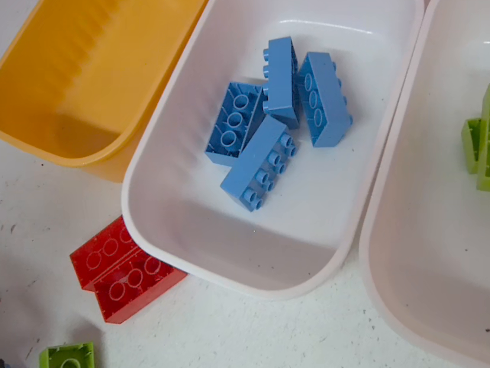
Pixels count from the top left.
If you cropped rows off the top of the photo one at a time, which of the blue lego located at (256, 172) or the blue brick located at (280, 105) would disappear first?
the blue brick
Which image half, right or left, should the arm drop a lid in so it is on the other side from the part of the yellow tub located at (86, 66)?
right
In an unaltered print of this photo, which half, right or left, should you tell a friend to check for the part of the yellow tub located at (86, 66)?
left
